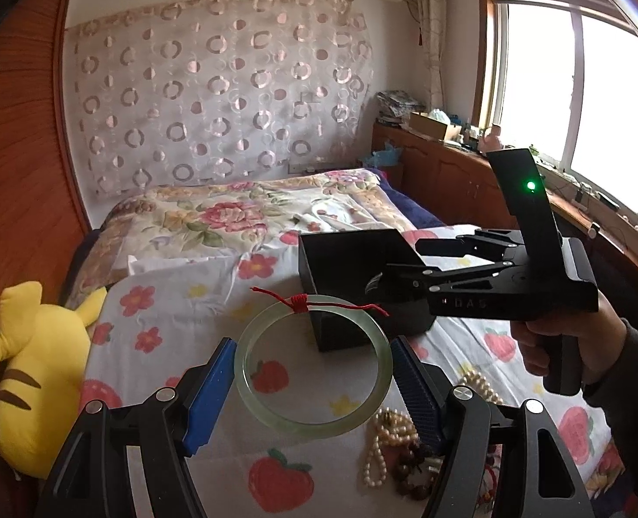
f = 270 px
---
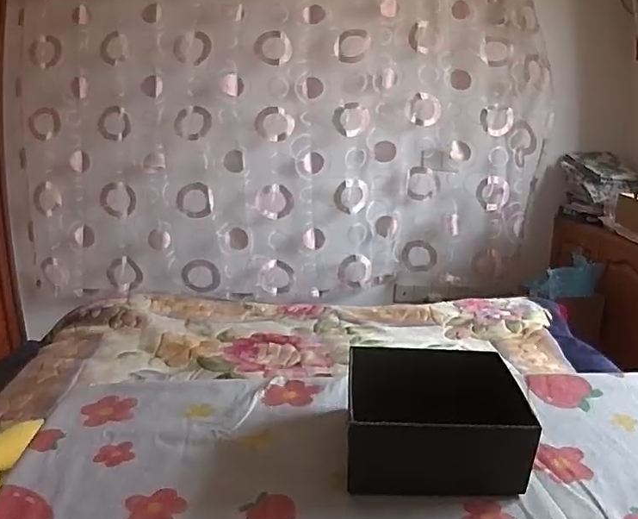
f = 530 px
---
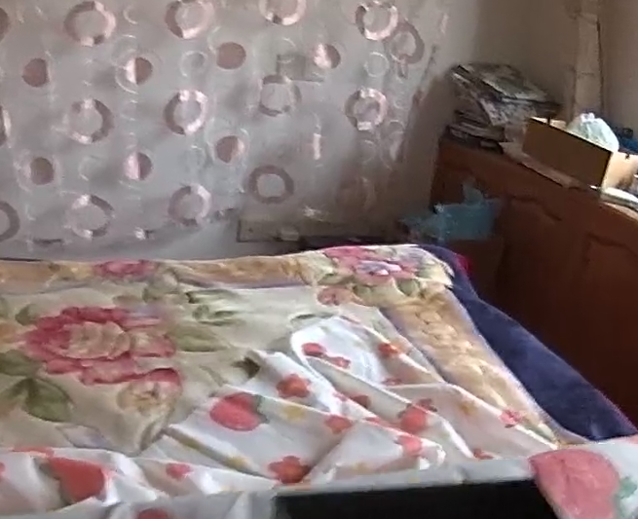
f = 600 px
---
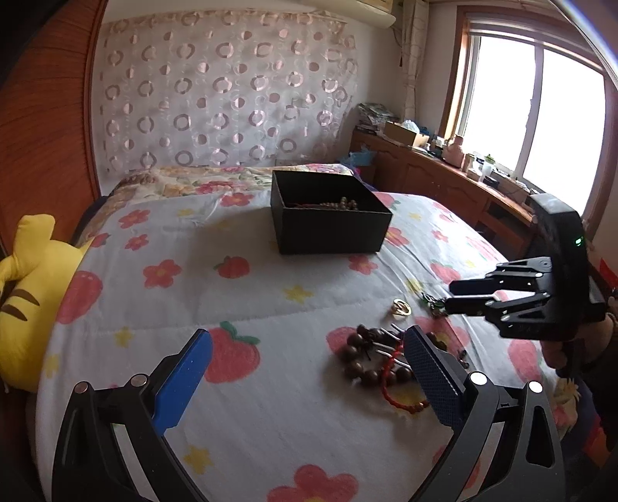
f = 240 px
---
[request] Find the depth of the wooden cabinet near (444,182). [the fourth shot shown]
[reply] Approximately 1.3 m
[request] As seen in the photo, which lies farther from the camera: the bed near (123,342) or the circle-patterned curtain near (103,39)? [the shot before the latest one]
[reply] The circle-patterned curtain
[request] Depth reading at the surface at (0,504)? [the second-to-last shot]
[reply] Approximately 0.5 m
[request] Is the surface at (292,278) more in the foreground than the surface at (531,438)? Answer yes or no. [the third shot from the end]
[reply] No
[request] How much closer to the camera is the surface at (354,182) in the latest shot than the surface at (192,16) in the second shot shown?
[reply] 1.6 m
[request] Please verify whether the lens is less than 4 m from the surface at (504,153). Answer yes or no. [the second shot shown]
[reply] Yes
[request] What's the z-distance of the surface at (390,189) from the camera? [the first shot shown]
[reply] Approximately 1.3 m
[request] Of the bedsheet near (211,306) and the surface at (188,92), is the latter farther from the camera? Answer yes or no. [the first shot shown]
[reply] Yes
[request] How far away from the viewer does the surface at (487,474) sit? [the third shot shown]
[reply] Approximately 0.3 m
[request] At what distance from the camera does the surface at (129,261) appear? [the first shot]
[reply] Approximately 0.6 m
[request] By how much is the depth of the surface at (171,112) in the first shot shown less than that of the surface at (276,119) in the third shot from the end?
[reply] 0.7 m
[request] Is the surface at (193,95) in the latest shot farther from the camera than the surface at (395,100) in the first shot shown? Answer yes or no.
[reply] No
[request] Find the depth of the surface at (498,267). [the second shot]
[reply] Approximately 2.3 m
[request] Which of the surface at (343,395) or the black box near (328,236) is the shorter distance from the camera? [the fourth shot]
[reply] The surface at (343,395)
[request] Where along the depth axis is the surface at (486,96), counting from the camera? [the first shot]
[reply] Approximately 1.4 m
